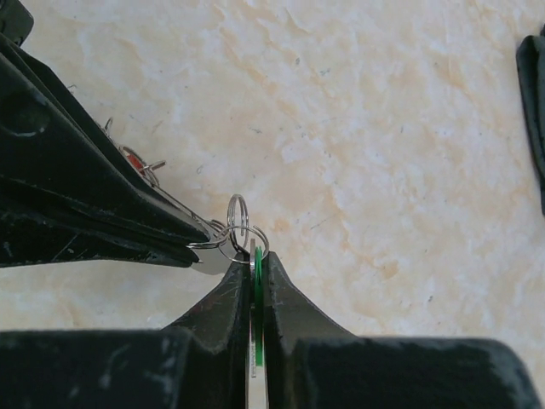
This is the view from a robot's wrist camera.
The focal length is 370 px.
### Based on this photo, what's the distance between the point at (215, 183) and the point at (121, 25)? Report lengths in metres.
0.12 m

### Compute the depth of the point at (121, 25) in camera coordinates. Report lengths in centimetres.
23 cm

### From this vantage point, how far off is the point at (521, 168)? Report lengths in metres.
0.41 m

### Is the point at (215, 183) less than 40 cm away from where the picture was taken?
yes

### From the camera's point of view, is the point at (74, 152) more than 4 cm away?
yes

